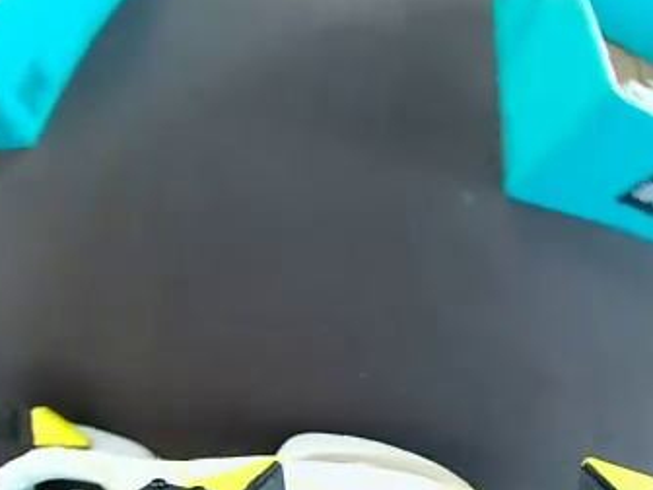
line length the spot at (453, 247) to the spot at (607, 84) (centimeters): 15.5
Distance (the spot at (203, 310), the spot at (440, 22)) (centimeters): 34.2
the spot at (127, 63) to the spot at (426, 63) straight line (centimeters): 27.5
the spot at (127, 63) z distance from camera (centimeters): 32.4
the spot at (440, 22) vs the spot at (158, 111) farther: spot at (440, 22)
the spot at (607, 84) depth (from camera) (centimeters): 17.4
